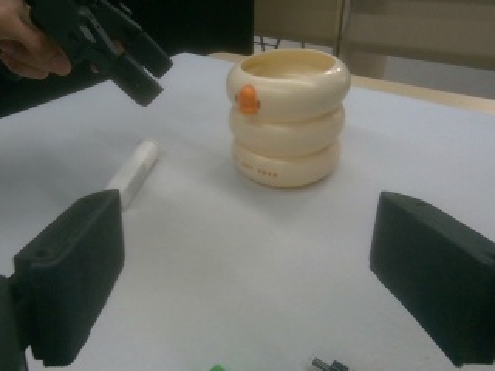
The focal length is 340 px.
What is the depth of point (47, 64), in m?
0.263
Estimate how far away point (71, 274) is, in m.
0.066
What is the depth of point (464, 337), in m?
0.070
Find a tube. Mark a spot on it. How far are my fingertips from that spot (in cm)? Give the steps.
Where the fingertips would meet: pixel (242, 211), depth: about 11.2 cm
Tube: pixel (135, 170), depth: about 31.7 cm
Ahead = object depth - fingertip depth = 31.7 - 11.2 = 20.5 cm
Right of the fingertips: about -8.4 cm
Down from the fingertips: about -2.3 cm
Total distance = sqrt(ahead^2 + right^2 + down^2) = sqrt(20.5^2 + (-8.4)^2 + (-2.3)^2) = 22.3 cm
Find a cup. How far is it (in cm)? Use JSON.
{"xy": [286, 116], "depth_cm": 25.7}
